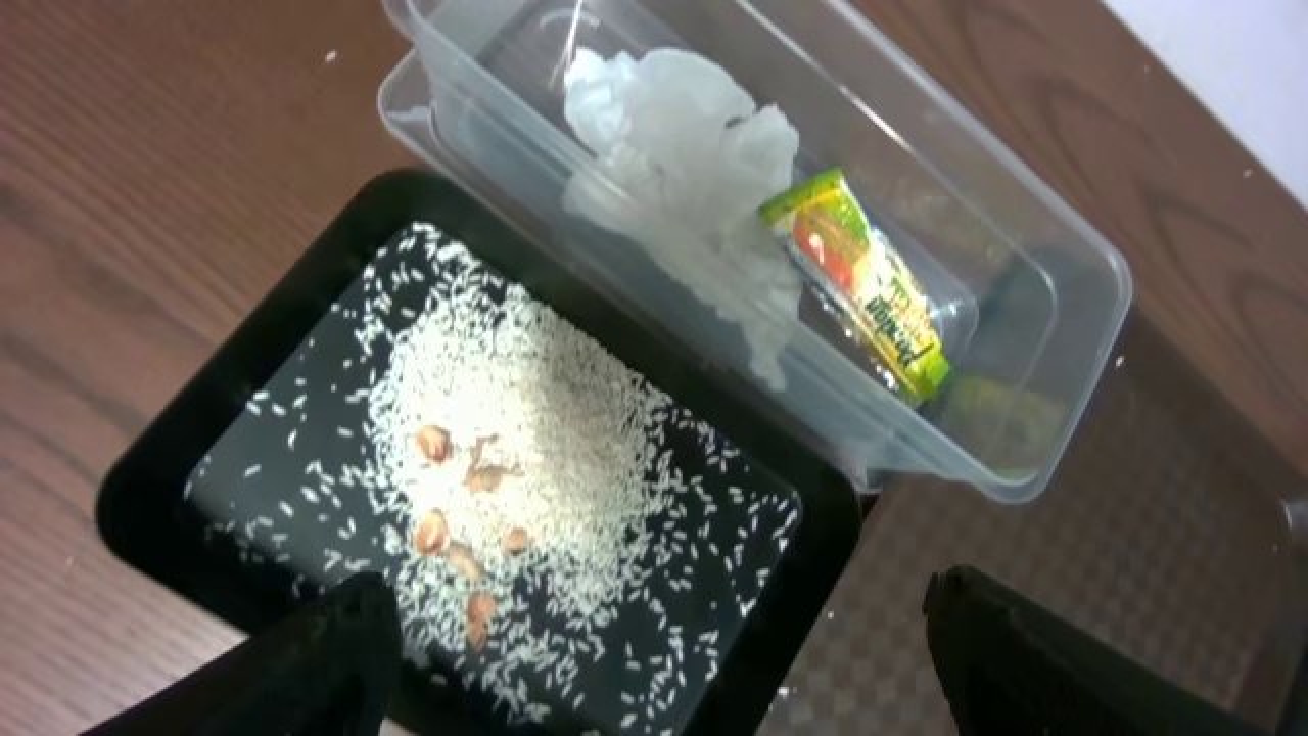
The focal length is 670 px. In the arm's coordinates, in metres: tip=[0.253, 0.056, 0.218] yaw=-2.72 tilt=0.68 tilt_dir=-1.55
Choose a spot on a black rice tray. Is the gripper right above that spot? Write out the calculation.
Black rice tray: pixel (601, 524)
Spot straight below the gripper: (510, 514)
Gap right in the picture ≈ 0.043 m
Gap up in the picture ≈ -0.005 m
Picture right, in the arm's axes = (cos(yaw), sin(yaw)) = (cos(-2.72), sin(-2.72)) = (-0.912, -0.409)
Picture up, in the arm's axes = (-sin(yaw), cos(yaw)) = (0.409, -0.912)
Move = gap right · picture right + gap up · picture up = 0.043 · (-0.912, -0.409) + (-0.005) · (0.409, -0.912) = (-0.041, -0.013) m
New position = tip + move = (0.253, 0.056) + (-0.041, -0.013) = (0.212, 0.043) m
Distance to move = √((-0.041)² + (-0.013)²) = 0.043 m
Lined up (within 0.02 m)? 0.043 ≥ 0.02, so no
